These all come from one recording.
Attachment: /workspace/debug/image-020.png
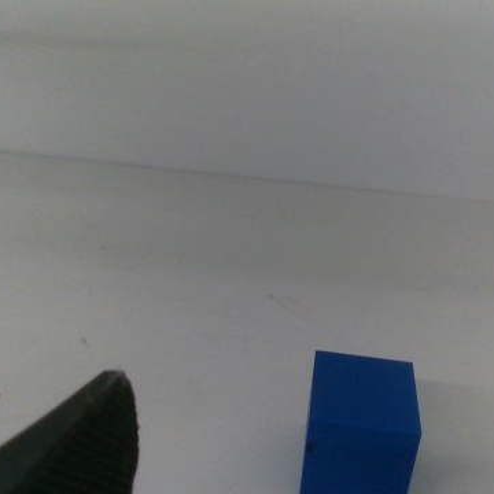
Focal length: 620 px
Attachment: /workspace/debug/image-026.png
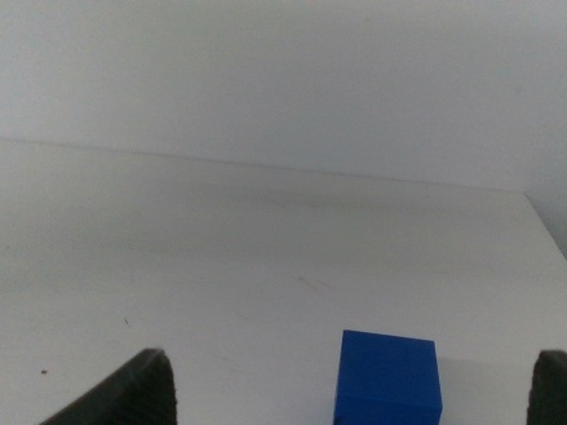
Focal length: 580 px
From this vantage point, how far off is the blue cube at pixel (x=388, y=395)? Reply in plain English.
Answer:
Depth: 266 mm.
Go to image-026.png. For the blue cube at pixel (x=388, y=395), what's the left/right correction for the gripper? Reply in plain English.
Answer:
That's 24 mm to the right.
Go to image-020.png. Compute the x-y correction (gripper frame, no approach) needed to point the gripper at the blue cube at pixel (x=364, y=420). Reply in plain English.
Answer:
Shift it 24 mm to the right and 88 mm down.
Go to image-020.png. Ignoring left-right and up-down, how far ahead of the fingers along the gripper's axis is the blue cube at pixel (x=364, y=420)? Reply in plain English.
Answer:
124 mm more.
